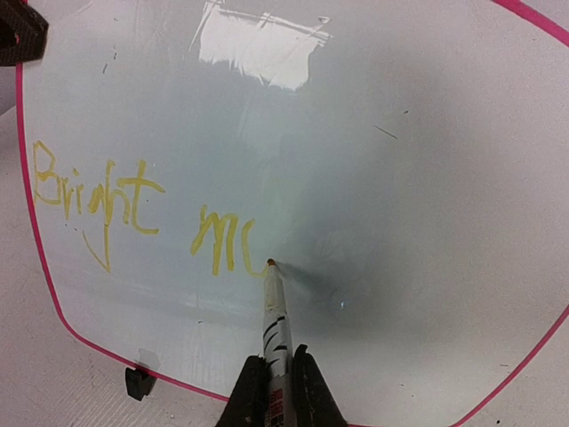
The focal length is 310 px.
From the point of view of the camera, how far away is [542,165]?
0.101m

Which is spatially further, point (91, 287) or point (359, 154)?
point (91, 287)

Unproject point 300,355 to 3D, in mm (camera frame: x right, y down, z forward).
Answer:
(7, 43, 86)

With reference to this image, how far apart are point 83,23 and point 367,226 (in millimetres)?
161

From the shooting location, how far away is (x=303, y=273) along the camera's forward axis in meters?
0.145

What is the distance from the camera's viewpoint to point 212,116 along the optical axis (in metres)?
0.117

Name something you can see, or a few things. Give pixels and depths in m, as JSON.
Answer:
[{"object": "white marker", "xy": [276, 311], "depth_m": 0.110}, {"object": "black clip", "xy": [140, 381], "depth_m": 0.200}]

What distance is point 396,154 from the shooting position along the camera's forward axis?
4.44 inches

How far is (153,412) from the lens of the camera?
0.208 meters

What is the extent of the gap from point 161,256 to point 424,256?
13.3 centimetres

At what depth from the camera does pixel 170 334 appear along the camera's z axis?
7.27 inches

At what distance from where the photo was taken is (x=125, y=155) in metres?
0.131

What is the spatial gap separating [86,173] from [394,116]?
0.489 ft

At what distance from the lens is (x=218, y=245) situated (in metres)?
0.145

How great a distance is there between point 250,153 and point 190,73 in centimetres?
4.1

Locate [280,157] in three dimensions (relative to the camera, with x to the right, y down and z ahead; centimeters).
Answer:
(0.1, -2.3, 12.1)

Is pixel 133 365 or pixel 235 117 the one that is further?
pixel 133 365

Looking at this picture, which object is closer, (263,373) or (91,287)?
(263,373)
